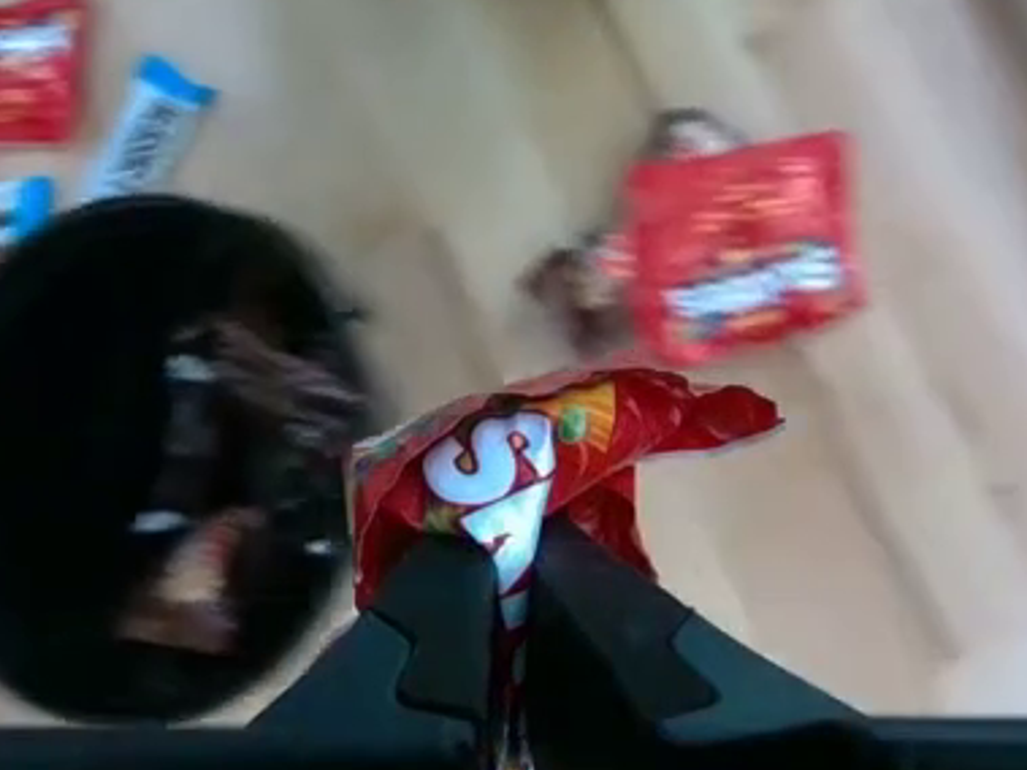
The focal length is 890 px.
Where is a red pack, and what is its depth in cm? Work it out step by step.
Position in the image: (14, 50)
Endpoints: (4, 6), (4, 145)
Apparent span = 145 - 6 = 139 px
True span ~ 6.5 cm
Distance = focal length * true span / apparent span = 890 * 6.5 / 139 = 41.6 cm
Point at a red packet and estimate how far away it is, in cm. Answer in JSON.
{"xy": [521, 456], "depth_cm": 9.4}
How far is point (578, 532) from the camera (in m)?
0.10
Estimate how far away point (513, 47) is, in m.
0.35
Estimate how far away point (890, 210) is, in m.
0.31
